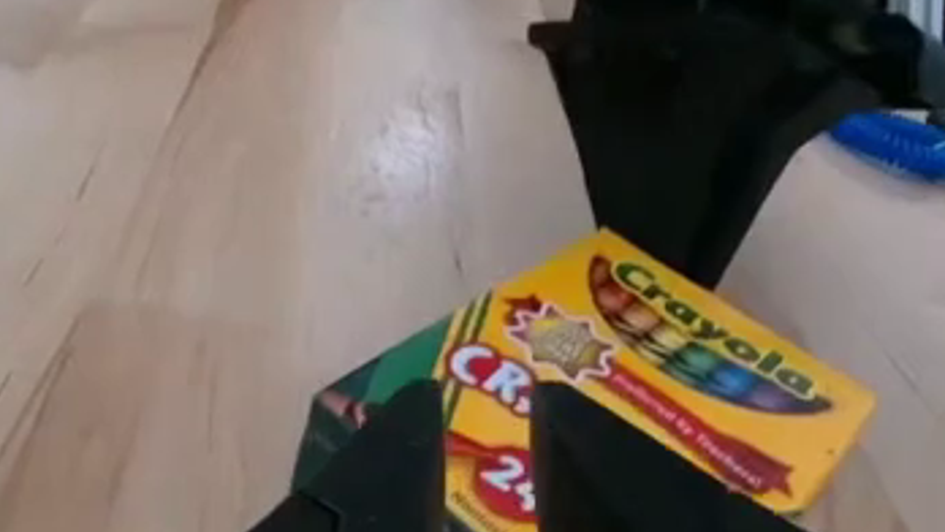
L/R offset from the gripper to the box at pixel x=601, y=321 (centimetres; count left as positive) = -2.9
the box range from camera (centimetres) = 18.4
